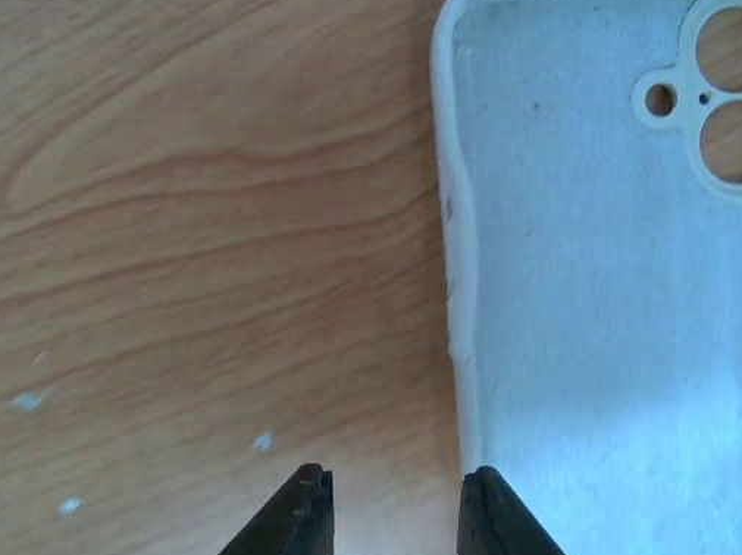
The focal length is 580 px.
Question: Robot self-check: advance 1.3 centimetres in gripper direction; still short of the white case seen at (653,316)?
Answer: Yes.

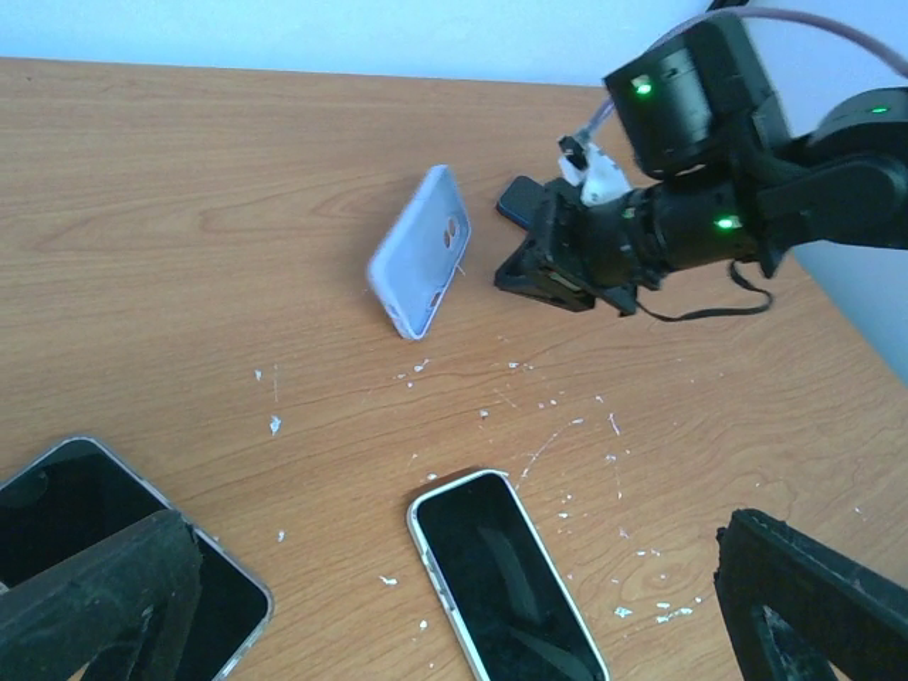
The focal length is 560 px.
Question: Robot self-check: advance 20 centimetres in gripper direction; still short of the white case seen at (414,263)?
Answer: Yes.

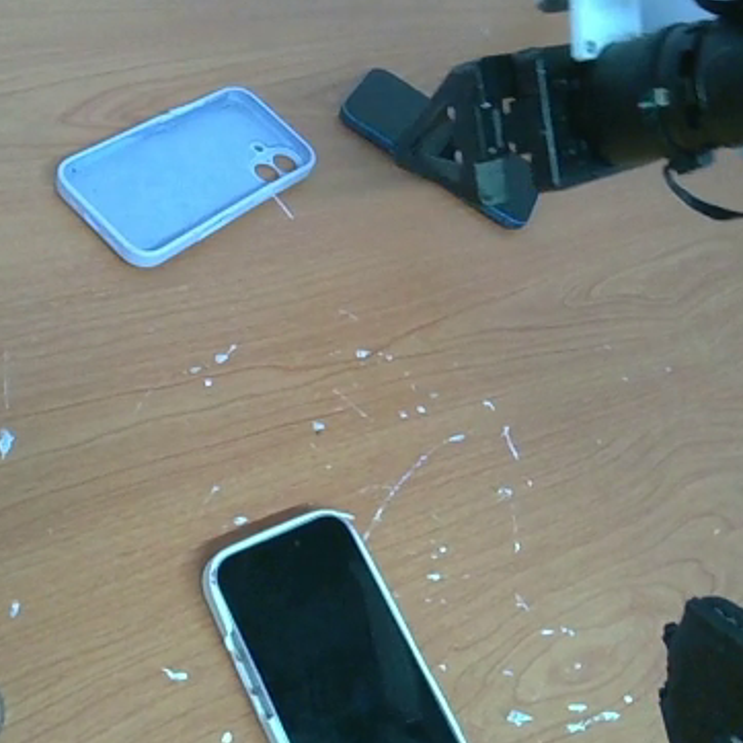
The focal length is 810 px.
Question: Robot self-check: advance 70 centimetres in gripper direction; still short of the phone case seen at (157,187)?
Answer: No.

